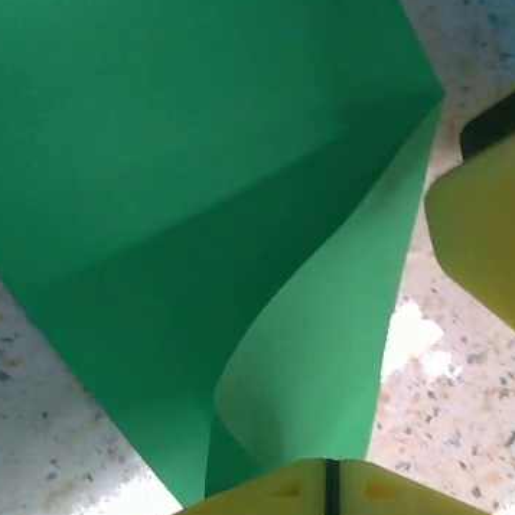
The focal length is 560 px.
[INFO] gap fingertips the green sheet at 173,131: 7.5 cm
